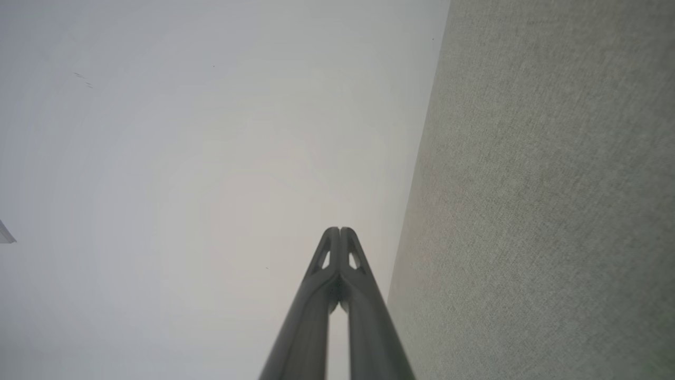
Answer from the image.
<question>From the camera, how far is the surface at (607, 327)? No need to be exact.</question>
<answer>11 centimeters</answer>
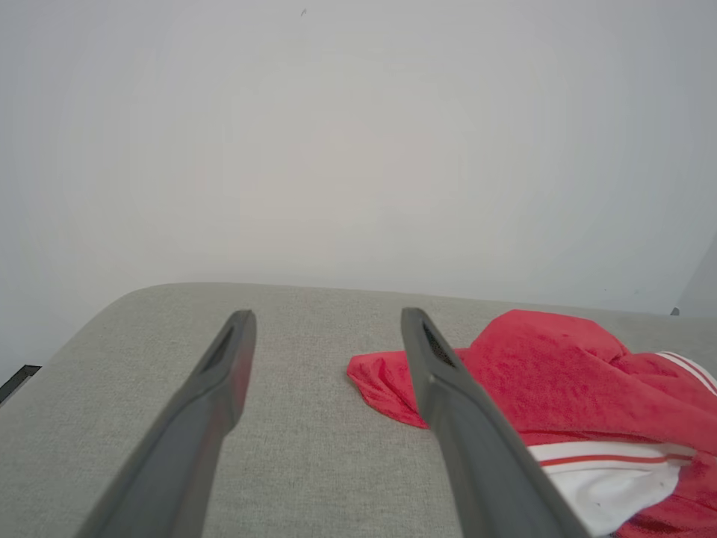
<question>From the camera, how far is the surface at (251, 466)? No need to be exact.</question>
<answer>26 centimeters</answer>
